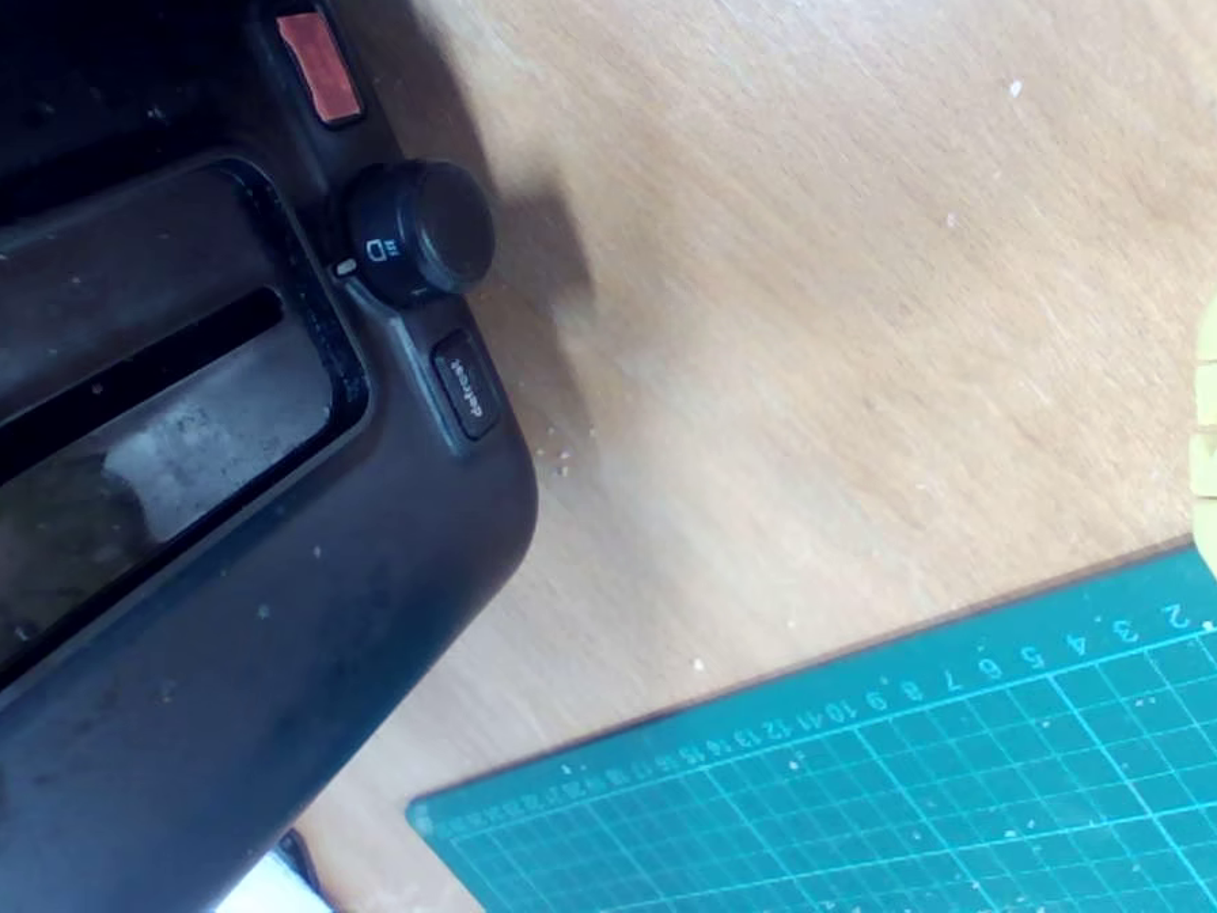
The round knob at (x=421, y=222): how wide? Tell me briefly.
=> Around 3.6 centimeters across.
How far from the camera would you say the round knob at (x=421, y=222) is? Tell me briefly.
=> Roughly 24.4 centimeters from the viewpoint.
